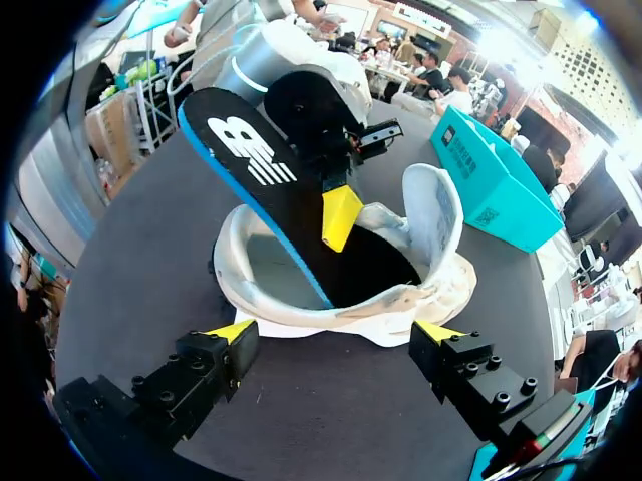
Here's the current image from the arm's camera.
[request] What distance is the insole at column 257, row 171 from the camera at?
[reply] Approx. 0.093m.
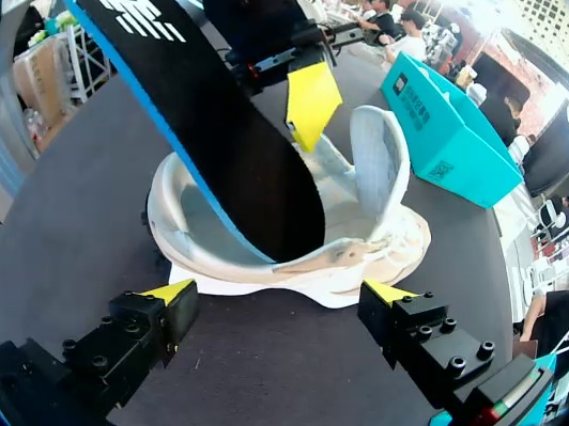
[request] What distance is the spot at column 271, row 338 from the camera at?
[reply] Approx. 0.185m.
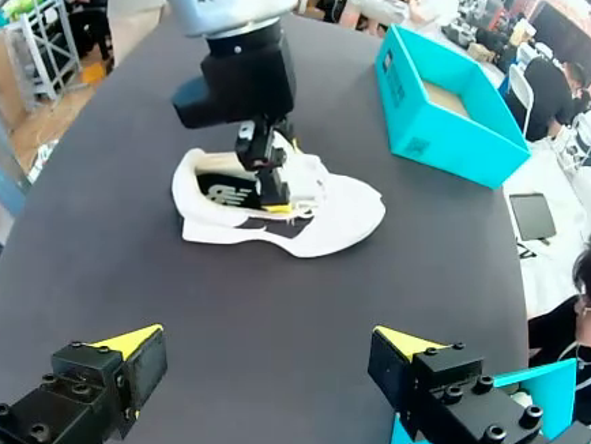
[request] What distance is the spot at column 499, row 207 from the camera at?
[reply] Approx. 0.541m.
